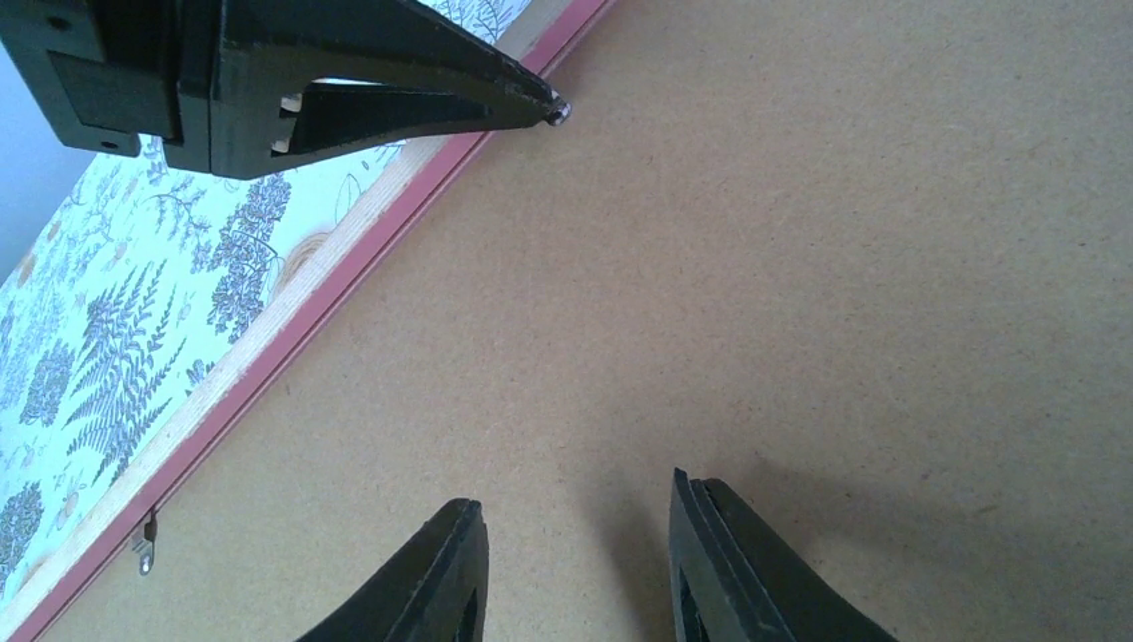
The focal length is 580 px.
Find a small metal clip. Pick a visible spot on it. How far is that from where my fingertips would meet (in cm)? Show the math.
Where the fingertips would meet: pixel (580, 530), depth ≈ 9.5 cm
Small metal clip: pixel (143, 538), depth ≈ 19.4 cm
Forward = object depth − fingertip depth = 19.4 − 9.5 = 9.9 cm
Right of the fingertips ≈ -14.7 cm
Down from the fingertips ≈ 3.8 cm
Total distance = √(forward² + right² + down²) = √(9.9² + (-14.7)² + 3.8²) = 18.1 cm
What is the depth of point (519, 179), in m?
0.154
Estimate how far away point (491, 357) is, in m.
0.138
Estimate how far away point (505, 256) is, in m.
0.147
